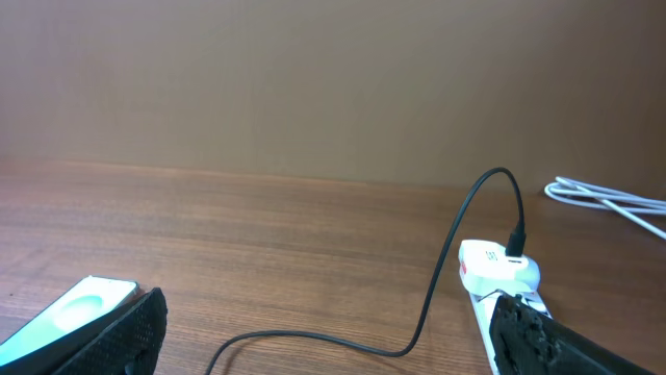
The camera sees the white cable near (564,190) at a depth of 585 mm.
